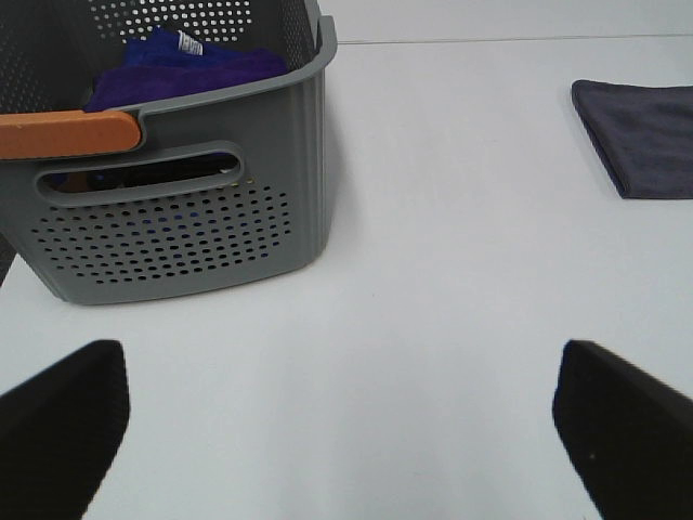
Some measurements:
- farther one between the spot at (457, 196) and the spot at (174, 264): The spot at (457, 196).
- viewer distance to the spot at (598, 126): 501 mm.
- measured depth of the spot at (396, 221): 446 mm.
